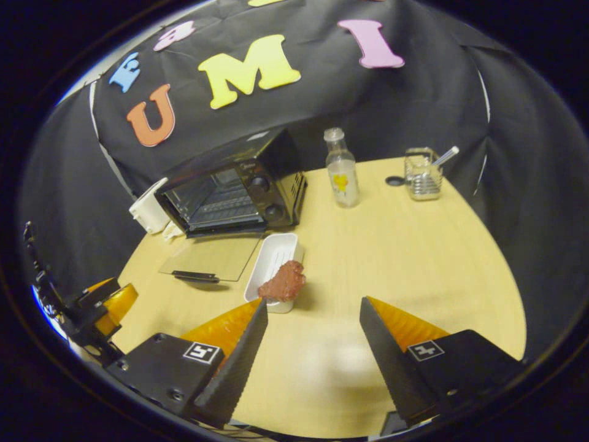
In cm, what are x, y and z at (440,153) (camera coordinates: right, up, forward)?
(55.7, 30.7, 56.6)

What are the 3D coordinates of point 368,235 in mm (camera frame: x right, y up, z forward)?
(137, -30, 347)

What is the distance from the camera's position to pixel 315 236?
39.2 centimetres

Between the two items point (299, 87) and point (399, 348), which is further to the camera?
point (299, 87)

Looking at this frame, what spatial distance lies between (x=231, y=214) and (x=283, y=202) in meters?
0.187

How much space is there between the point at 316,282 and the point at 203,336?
240 mm

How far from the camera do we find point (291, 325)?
25.6 cm

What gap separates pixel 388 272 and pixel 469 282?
0.139 meters

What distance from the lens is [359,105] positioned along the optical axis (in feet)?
1.734

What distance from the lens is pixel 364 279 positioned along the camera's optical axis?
27.9cm

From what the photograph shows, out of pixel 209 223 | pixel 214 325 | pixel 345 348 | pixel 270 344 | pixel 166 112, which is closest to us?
pixel 214 325

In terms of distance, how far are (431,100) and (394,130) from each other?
0.218 m

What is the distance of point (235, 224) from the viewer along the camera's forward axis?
0.473m

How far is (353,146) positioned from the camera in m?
0.637

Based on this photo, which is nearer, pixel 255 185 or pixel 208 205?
pixel 255 185

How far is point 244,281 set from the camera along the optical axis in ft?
1.170

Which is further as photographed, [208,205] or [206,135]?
[206,135]

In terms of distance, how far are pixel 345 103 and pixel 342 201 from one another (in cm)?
42.0

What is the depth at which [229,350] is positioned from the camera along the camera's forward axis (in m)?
0.075

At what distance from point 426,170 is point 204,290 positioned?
549 mm

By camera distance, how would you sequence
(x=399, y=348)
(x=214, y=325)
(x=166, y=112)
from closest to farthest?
(x=399, y=348)
(x=214, y=325)
(x=166, y=112)

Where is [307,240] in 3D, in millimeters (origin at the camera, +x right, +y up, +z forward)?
(26, -45, 389)

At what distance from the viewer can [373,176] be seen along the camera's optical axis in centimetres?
49.8
